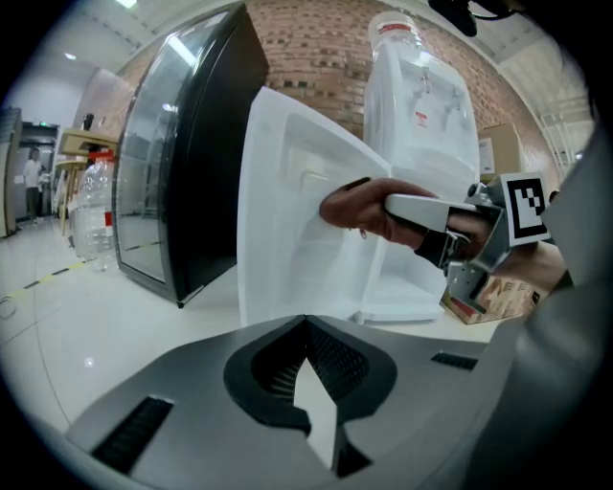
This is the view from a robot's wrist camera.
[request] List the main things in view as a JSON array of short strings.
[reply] ["white water dispenser", "open white door", "human hand", "black cabinet with a glass front", "large clear plastic bottles", "cardboard box", "black-and-white square marker", "brick wall", "person in the background"]
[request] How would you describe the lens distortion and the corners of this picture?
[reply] It looks like a fisheye view, with curved lines and dark corners.
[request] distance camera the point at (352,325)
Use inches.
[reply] 3.4 inches
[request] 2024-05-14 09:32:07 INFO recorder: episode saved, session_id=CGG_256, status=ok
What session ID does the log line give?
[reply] It is CGG_256
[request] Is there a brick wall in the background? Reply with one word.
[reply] Yes
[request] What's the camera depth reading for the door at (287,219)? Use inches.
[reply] 7.3 inches
